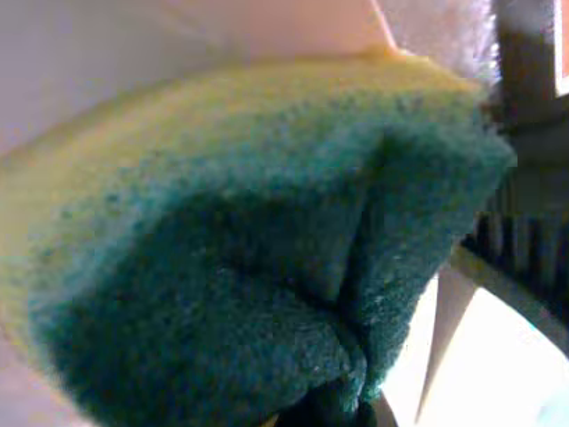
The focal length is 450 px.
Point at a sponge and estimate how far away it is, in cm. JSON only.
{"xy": [210, 237], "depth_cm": 7.4}
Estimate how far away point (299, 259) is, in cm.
8.1
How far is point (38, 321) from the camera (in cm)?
6.7
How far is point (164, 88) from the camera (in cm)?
7.9
